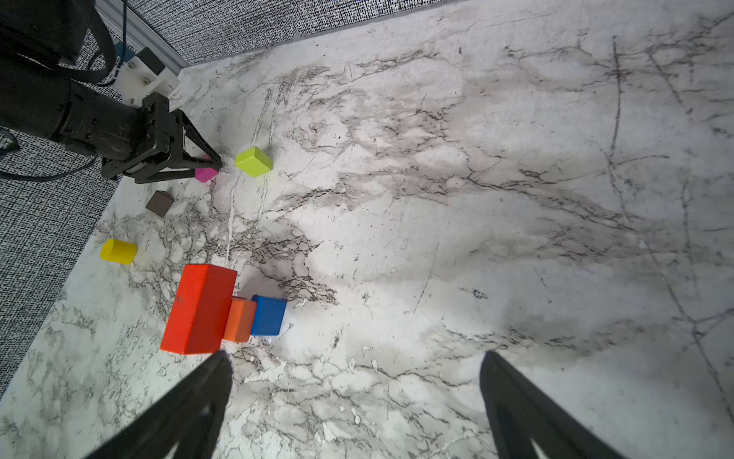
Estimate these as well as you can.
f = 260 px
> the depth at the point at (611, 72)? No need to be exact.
0.19 m.
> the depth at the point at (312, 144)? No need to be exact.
0.30 m.
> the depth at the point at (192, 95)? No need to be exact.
0.49 m.
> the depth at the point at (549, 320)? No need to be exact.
0.16 m.
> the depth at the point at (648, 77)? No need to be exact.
0.18 m.
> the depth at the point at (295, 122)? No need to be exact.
0.33 m.
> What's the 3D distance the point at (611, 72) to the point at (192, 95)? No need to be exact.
0.60 m.
